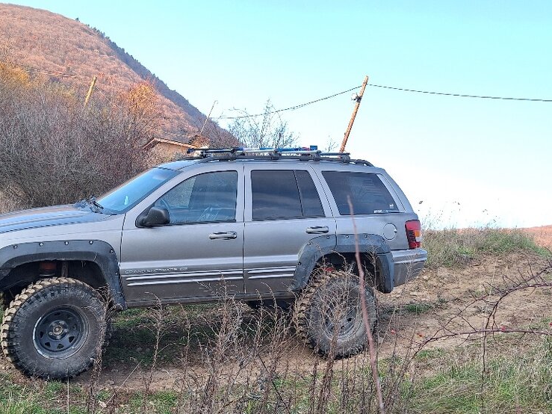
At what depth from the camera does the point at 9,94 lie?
91.9 feet

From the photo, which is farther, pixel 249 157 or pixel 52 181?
pixel 52 181

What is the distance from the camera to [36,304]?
199 inches

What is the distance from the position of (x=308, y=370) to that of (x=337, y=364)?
1.61 feet

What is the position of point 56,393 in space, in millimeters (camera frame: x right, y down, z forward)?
(-1746, 1482, 4869)

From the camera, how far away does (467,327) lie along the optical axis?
749 centimetres

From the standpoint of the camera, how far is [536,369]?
17.3 ft

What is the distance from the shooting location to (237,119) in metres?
22.5

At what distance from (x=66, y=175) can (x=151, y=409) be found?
416 inches

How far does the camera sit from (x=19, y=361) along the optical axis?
16.4 ft

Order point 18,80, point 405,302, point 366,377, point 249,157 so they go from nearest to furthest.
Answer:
point 366,377 → point 249,157 → point 405,302 → point 18,80

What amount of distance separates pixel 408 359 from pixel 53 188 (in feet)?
39.3

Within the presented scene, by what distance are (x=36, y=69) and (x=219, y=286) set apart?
74.5 meters

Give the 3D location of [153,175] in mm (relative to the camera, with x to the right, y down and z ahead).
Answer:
(-1271, -321, 6405)

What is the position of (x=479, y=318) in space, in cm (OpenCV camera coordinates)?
(273, 150, 852)

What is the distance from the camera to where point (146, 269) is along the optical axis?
557 centimetres

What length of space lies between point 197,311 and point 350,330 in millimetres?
2345

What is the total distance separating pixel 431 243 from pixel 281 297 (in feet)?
22.7

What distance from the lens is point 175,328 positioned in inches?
285

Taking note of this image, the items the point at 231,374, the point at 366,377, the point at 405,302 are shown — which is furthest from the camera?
the point at 405,302

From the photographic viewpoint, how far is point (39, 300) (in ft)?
16.7

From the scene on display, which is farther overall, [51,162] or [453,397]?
[51,162]

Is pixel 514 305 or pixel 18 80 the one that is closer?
pixel 514 305
